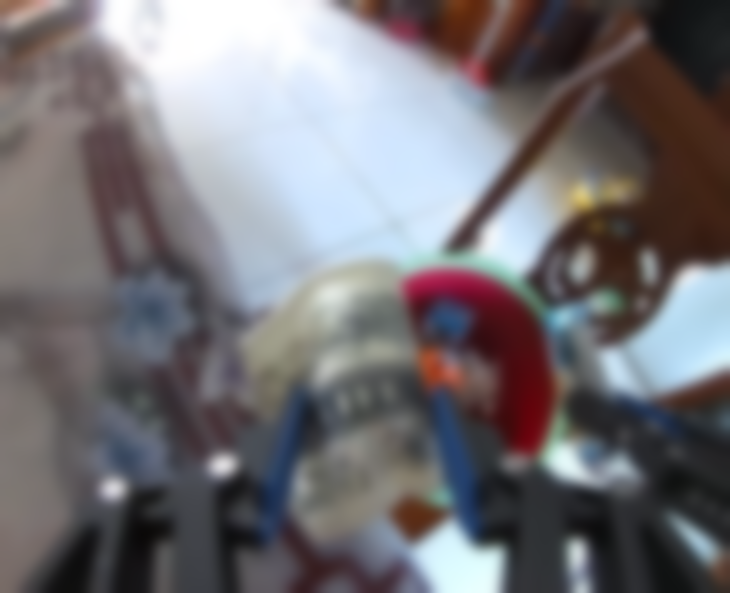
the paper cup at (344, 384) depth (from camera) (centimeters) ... 11
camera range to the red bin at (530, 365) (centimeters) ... 41
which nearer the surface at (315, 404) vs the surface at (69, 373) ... surface at (315, 404)
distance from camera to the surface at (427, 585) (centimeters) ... 19
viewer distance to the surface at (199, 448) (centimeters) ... 19
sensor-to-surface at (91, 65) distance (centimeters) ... 31
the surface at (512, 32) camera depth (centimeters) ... 152
